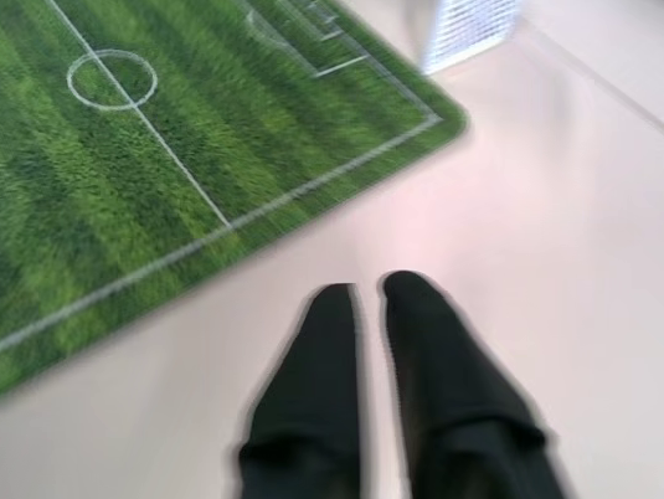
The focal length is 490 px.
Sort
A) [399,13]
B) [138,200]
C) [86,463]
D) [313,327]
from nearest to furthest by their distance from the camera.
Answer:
[313,327], [86,463], [138,200], [399,13]

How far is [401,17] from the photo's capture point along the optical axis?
0.853 feet

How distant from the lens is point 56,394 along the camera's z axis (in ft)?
0.49

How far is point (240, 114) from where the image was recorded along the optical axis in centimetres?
21.4

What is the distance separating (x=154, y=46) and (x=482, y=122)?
0.515 ft

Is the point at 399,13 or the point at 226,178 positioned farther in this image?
the point at 399,13

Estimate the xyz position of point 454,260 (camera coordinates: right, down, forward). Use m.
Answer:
(0.046, 0.004, 0.183)

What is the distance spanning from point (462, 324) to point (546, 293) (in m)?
0.12

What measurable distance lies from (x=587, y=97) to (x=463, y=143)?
0.08m

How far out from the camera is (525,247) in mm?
188

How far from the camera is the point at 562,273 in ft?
0.60

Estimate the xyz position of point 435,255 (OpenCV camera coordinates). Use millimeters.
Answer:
(39, 2, 183)

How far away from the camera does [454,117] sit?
223 millimetres

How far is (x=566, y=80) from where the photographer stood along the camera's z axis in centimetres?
25.0

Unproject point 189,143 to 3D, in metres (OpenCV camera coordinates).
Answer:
(-0.058, -0.043, 0.203)

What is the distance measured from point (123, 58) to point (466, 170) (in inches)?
6.34

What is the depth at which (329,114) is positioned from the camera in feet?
0.71

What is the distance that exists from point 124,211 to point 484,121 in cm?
16.0

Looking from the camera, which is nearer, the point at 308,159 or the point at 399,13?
the point at 308,159

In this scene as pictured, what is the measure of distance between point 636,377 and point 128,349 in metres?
0.17

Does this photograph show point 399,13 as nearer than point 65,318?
No

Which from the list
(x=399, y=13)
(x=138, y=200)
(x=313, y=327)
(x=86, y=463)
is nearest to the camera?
(x=313, y=327)

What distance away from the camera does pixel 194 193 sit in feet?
0.62
